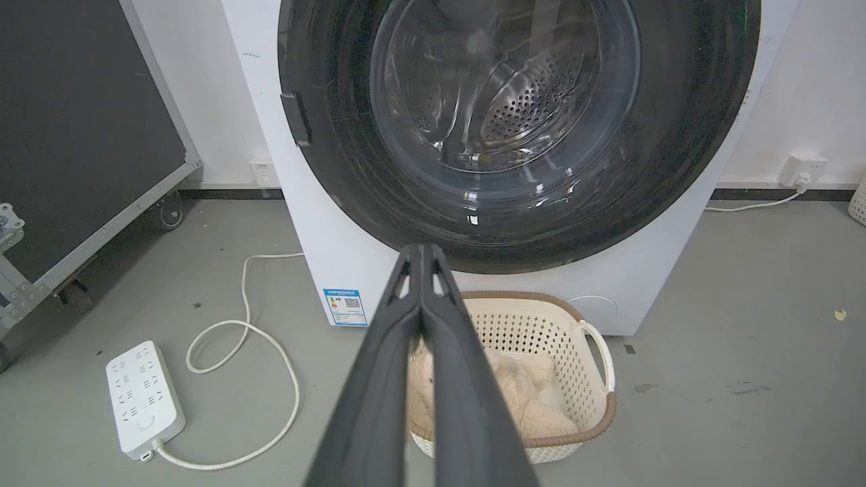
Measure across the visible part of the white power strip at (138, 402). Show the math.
Physical size ≈ 11.2 cm
Edge pixels: (113, 412), (175, 390)
Size in pixels = √((175 - 113)² + (412 - 390)²) = 66 px
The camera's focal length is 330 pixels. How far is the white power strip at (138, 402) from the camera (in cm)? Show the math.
Depth = focal length · physical size / size in pixels = 330 · 11.2 / 66 = 56.0 cm
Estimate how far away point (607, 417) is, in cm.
39.9
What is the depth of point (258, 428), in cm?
56.5
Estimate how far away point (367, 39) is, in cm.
37.2
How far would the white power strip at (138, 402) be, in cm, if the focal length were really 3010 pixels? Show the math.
Depth = focal length · physical size / size in pixels = 3010 · 11.2 / 66 = 510.8 cm
